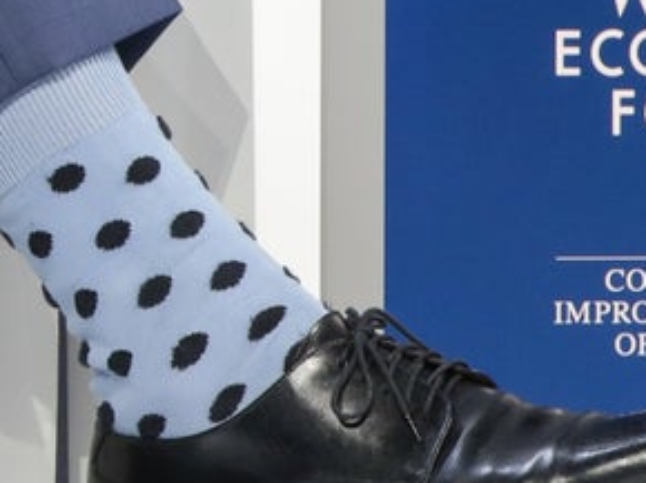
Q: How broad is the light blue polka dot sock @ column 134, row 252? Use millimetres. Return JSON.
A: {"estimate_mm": 83}
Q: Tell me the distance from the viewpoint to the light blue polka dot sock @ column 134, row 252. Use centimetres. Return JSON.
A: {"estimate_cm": 135.5}
